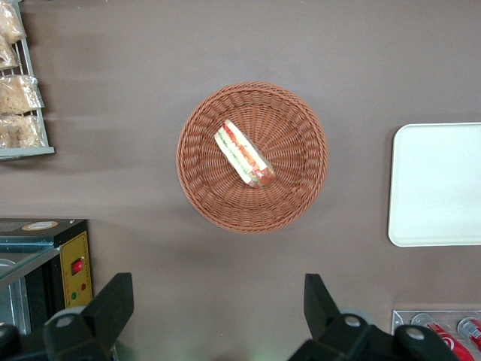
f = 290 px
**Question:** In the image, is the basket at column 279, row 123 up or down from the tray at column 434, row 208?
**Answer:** up

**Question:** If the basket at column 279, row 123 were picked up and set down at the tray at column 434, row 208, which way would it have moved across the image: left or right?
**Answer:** right

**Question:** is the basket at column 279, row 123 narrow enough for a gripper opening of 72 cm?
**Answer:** yes

